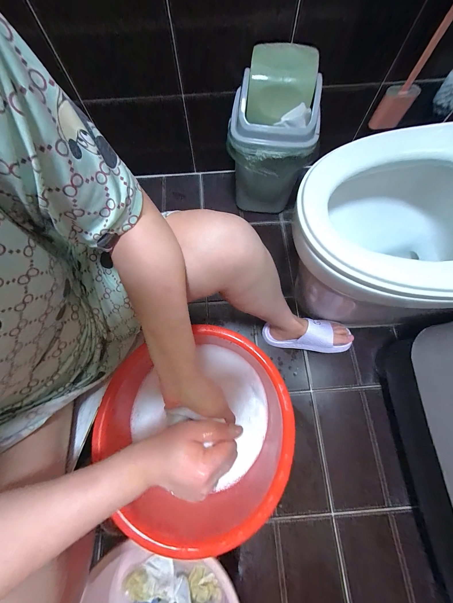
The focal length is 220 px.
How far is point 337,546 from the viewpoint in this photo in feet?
1.873

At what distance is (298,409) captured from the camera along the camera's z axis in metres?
0.682

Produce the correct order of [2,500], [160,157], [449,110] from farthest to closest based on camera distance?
[160,157] → [449,110] → [2,500]

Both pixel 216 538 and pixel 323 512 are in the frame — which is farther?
pixel 323 512

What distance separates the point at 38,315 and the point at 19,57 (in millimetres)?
241

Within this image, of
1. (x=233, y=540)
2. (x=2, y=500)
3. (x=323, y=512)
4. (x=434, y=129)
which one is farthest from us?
(x=323, y=512)

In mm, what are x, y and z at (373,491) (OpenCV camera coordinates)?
(400, 515, 609)

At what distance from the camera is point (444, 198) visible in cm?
55.2

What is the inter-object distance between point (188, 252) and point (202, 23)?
0.687 m

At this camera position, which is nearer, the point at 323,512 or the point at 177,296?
the point at 177,296

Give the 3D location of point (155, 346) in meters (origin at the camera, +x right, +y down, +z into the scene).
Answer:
(-0.092, 0.058, 0.292)

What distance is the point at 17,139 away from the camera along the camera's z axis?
16.5cm

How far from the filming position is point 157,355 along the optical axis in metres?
0.291

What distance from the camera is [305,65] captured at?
0.539 metres

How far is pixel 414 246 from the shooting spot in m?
0.614

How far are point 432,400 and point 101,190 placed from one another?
0.703 metres

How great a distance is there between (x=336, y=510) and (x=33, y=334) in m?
0.813

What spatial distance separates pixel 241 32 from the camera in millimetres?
553

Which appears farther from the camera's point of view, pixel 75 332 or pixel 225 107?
pixel 225 107

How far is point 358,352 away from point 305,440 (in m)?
0.321

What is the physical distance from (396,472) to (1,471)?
85.3 centimetres

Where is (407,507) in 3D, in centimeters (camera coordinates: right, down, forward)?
(46.5, 53.0, 57.6)

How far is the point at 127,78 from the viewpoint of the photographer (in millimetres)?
723
